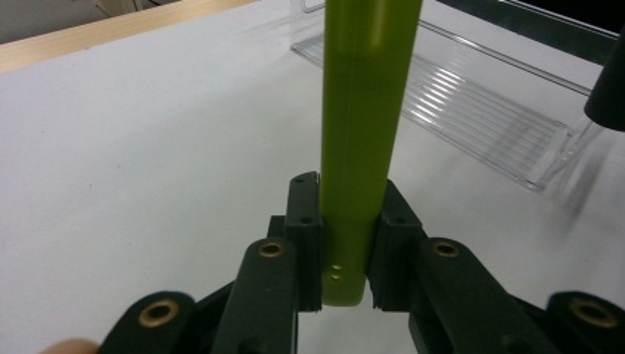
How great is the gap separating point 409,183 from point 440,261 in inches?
6.38

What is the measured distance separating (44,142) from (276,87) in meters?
0.174

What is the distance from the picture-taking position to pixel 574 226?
21.0 centimetres

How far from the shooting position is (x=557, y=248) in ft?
0.649

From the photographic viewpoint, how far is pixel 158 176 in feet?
0.681

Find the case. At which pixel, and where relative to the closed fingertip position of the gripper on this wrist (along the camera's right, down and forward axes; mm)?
[361,148], offset (1, -14, -43)

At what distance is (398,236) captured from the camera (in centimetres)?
7.8

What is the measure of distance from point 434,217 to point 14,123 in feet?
0.977

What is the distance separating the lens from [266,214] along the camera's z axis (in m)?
0.197

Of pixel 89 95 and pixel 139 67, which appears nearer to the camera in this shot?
pixel 89 95

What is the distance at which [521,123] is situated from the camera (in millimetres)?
275

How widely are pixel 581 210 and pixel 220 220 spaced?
0.797 ft

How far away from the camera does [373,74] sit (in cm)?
6.0

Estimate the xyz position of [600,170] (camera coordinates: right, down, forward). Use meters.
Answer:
(0.225, -0.005, 0.248)

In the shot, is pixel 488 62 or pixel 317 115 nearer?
pixel 317 115

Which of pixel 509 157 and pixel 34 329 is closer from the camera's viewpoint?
pixel 34 329

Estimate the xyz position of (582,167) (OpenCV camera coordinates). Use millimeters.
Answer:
(211, -8, 248)

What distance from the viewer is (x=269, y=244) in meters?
0.075
